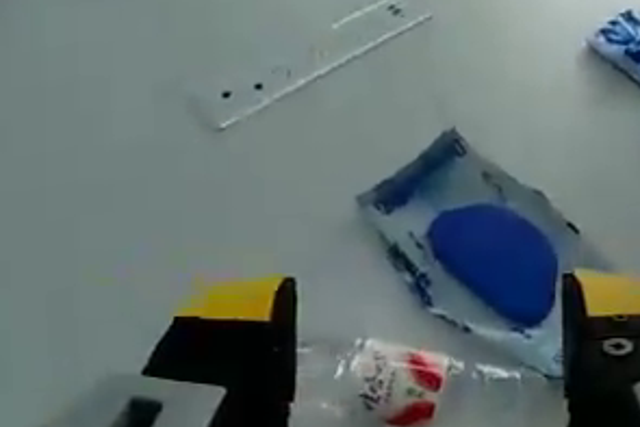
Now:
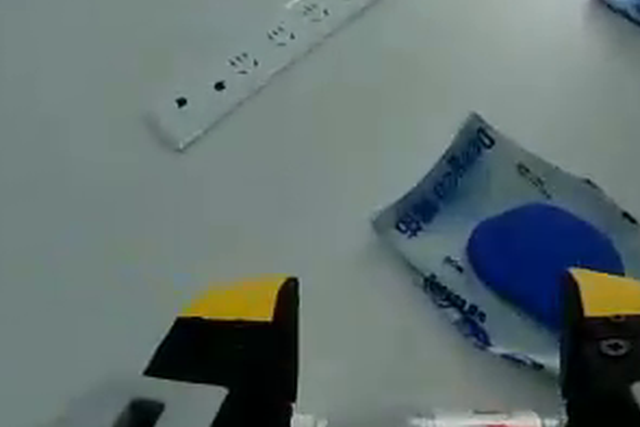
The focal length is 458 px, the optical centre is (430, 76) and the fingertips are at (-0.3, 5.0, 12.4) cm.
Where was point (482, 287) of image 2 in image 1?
[434, 260]
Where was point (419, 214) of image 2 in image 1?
[395, 198]
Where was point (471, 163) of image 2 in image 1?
[443, 166]
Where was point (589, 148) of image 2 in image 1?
[551, 170]
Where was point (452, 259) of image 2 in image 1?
[414, 235]
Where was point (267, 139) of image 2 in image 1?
[289, 131]
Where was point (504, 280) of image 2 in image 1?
[453, 258]
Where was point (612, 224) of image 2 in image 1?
[556, 230]
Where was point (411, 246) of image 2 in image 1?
[384, 220]
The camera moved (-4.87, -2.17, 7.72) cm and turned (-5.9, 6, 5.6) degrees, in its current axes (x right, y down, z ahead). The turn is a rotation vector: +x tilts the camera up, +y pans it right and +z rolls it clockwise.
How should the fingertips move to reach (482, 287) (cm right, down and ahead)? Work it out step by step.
In image 1: (434, 260)
Lens distortion: large, but it has little effect on this depth
With the camera's turn undone = (434, 260) rotated by (5.9, -6, -5.6) degrees = (402, 209)
Parallax in x = 402 - 482 = -80 px
Pixels from centre = 402 - 430 = -28 px
Depth = (focal length * move right - pixels from centre * move ahead) / parallax = (458 * (-4.87) - (-28) * 7.72) / (-80) = (-2230.46 - (-216.16)) / (-80) = -2014.3 / (-80) = 25.2 cm
Right of the camera ≈ 3.1 cm
Down from the camera ≈ 12.5 cm
From the fingertips = (right, down, depth) - fingertips = (3.1, 12.5, 25.2) - (-0.3, 5.0, 12.4) = (3.4, 7.5, 12.8) cm
Between the fingers? no
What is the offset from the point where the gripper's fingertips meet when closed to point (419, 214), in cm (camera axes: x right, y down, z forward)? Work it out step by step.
In image 1: (395, 198)
Lens distortion: small
With the camera's turn undone = (395, 198) rotated by (5.9, -6, -5.6) degrees = (357, 155)
Parallax in x = 357 - 419 = -62 px
Pixels from centre = 357 - 430 = -73 px
Depth = (focal length * move right - pixels from centre * move ahead) / parallax = (458 * (-4.87) - (-73) * 7.72) / (-62) = (-2230.46 - (-563.56)) / (-62) = -1666.9 / (-62) = 26.9 cm
Right of the camera ≈ -0.6 cm
Down from the camera ≈ 8.4 cm
From the fingertips = (right, down, depth) - fingertips = (-0.6, 8.4, 26.9) - (-0.3, 5.0, 12.4) = (-0.3, 3.4, 14.5) cm
Between the fingers? no
